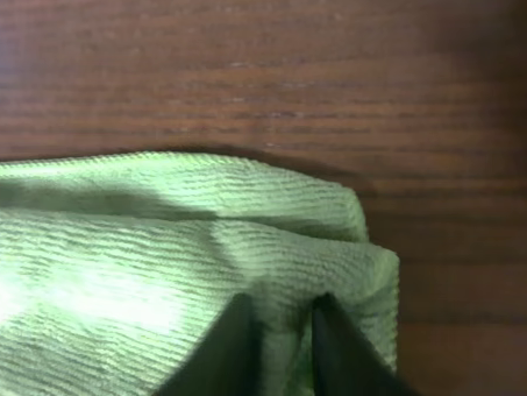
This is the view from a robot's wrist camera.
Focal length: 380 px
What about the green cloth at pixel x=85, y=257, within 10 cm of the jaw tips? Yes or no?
yes
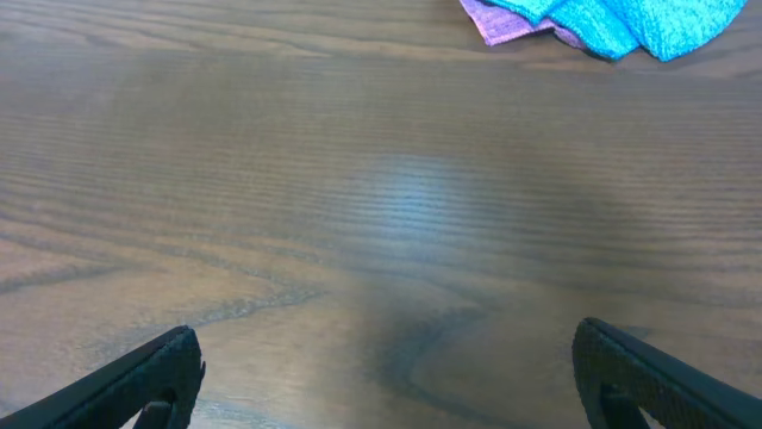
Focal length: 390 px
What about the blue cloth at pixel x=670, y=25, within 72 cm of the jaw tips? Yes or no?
yes
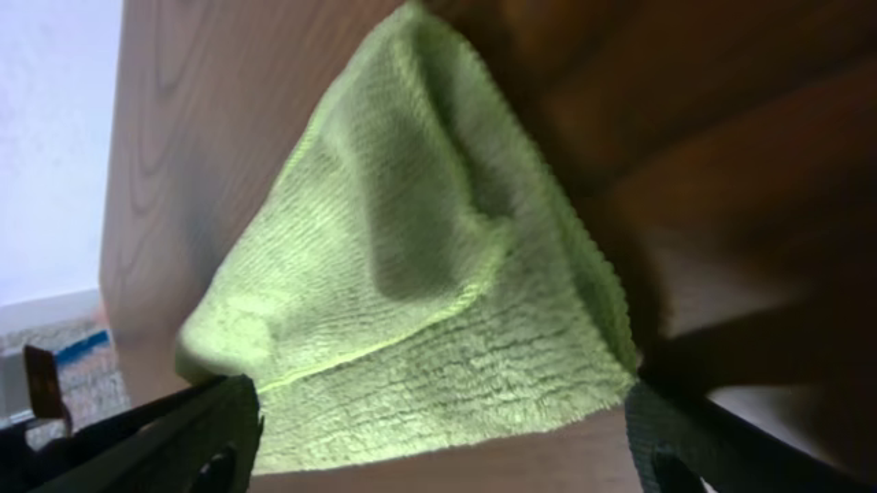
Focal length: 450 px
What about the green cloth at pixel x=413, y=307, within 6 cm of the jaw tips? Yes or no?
yes
